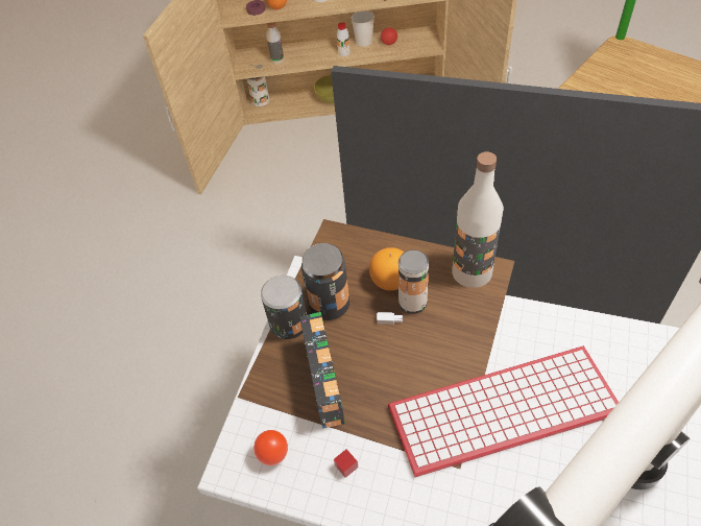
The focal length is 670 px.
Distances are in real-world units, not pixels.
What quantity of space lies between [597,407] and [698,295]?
115.4 cm

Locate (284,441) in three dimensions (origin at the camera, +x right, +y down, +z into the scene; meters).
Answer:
(-0.108, 0.291, 1.080)

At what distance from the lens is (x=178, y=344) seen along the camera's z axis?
2069 millimetres

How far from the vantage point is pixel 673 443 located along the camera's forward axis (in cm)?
94.7

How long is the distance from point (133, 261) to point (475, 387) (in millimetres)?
1514

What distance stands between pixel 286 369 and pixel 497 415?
373mm

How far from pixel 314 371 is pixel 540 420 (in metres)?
0.376

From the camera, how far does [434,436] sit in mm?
1098

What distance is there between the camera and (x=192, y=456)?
184.2 centimetres

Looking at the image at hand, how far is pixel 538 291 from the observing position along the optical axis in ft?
5.954

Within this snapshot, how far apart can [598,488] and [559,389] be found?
23.42 inches

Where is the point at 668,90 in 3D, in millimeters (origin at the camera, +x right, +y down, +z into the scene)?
(896, -488, 1950)

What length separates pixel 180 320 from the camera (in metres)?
2.125

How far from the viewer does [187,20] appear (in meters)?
2.124

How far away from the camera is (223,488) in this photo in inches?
42.55

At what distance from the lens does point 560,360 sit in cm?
117.0

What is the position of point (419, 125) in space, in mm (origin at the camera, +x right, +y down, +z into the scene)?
(151, -300, 1475)

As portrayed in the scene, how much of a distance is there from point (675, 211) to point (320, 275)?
2.689 feet
